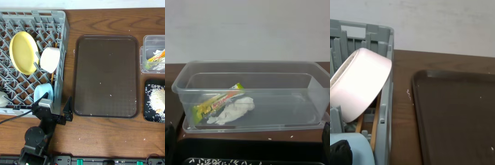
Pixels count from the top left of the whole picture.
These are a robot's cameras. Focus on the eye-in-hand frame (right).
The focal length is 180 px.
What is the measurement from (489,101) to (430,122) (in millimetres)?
171

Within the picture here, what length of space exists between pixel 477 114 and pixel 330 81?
282 millimetres

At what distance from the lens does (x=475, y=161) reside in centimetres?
26.3

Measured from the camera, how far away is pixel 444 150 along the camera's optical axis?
0.276 meters

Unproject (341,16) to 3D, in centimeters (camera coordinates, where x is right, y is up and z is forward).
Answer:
(-20.1, 18.8, 53.2)

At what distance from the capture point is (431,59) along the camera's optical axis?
57.7cm

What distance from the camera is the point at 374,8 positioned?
1.733ft

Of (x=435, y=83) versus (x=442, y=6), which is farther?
(x=442, y=6)

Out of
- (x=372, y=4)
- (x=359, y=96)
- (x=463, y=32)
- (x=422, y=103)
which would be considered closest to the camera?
(x=359, y=96)

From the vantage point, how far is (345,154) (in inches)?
3.72

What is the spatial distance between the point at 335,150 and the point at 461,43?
60.0 cm

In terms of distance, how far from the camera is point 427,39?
1.963 ft

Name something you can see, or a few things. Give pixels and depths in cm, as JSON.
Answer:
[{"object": "white bowl", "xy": [357, 84], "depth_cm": 24.1}]

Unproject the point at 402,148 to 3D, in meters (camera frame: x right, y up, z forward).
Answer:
(-0.015, -0.104, 0.276)

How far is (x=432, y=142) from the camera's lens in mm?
288

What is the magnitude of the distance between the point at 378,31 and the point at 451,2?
9.86 inches

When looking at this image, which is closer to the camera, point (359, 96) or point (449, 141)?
point (359, 96)

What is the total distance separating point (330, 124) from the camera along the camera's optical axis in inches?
11.35
